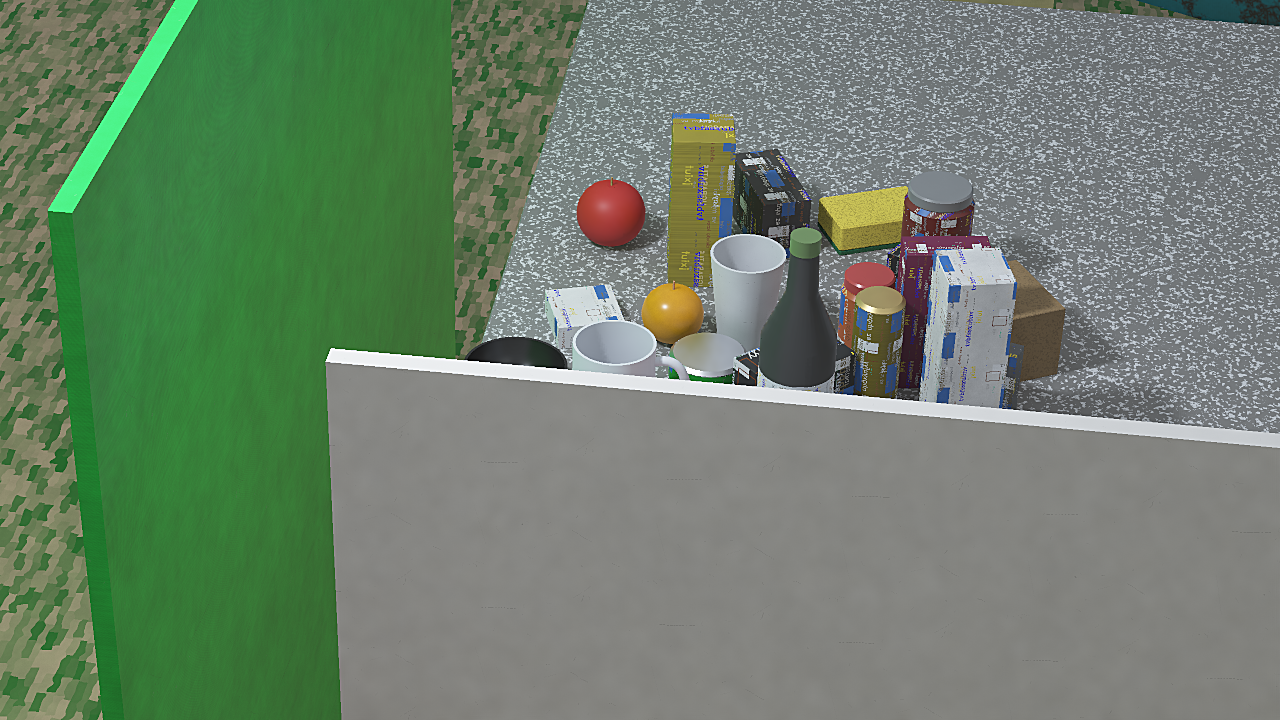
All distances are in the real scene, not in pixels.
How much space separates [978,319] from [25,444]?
193.1 cm

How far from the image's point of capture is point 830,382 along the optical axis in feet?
8.694

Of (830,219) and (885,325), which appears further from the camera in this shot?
(830,219)

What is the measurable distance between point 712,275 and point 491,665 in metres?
0.733

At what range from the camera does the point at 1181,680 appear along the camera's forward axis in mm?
2245

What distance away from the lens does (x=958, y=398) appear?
9.041 feet

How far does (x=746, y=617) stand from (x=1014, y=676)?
231 millimetres

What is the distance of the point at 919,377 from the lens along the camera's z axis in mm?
2897

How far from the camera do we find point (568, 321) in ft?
9.662

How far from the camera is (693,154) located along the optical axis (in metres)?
2.970

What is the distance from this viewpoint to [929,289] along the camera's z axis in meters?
2.836

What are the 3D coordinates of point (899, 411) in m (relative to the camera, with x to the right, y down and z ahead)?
(0.206, 0.041, 2.135)

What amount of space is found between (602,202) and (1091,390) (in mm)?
602

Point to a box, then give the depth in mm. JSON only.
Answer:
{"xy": [769, 197], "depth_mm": 3089}

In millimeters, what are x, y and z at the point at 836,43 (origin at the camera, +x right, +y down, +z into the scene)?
(263, -424, 3592)

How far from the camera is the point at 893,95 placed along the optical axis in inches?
136.68

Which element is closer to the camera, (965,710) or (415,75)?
(965,710)
